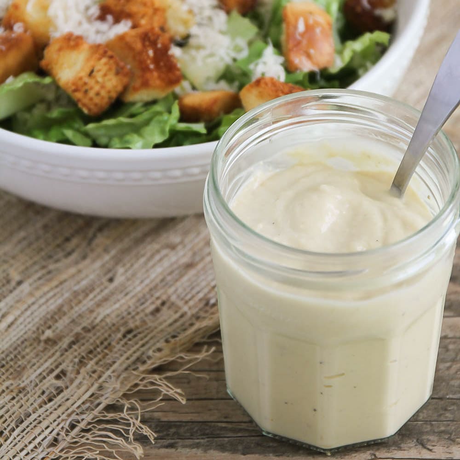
(1) how wide the creamy salad dressing at [329, 330] is? (Unit: centimeters) Leave out the unit.
Solution: 6.8
(2) The golden crouton at [86, 72] — how wide is it in reality? (Unit: centimeters) Leave out the unit.
Solution: 2.2
(3) Which object has the greater depth, the creamy salad dressing at [329, 330] or the romaine lettuce leaf at [135, 127]?
Solution: romaine lettuce leaf
(4) Tell me the distance from the viewpoint to the golden crouton at [86, 72]. (Unit: centimeters) Leave out the unit.
Solution: 41.6
